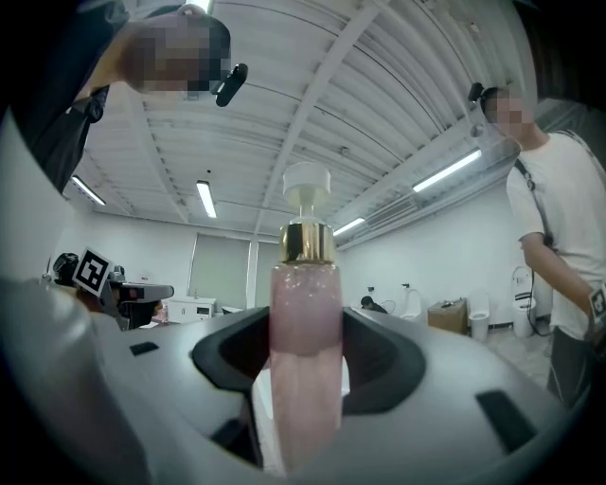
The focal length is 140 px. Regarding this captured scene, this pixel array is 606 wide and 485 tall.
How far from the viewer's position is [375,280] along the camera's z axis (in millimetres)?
3996

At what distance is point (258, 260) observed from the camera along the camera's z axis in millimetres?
4180

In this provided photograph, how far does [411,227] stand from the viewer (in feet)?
10.250

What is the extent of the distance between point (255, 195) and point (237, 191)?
1.200 feet

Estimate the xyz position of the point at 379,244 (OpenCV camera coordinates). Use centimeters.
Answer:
(223.2, 15.6, 401.3)

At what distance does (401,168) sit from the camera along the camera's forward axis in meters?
1.878

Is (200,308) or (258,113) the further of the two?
(200,308)

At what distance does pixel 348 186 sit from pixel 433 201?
7.419 ft

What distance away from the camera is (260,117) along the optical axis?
130.1 cm

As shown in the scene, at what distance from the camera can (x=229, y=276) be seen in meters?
3.687

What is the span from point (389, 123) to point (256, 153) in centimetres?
180.3

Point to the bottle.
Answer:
(306, 314)

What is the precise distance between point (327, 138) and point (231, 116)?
119.8cm

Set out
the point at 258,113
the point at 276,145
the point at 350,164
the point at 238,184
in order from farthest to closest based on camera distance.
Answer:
the point at 238,184, the point at 350,164, the point at 276,145, the point at 258,113

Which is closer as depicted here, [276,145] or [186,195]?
[276,145]

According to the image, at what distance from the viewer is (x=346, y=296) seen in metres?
4.880

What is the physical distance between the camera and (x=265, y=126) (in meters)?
1.411

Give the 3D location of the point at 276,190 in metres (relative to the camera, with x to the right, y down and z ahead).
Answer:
(-0.545, -0.944, 2.643)
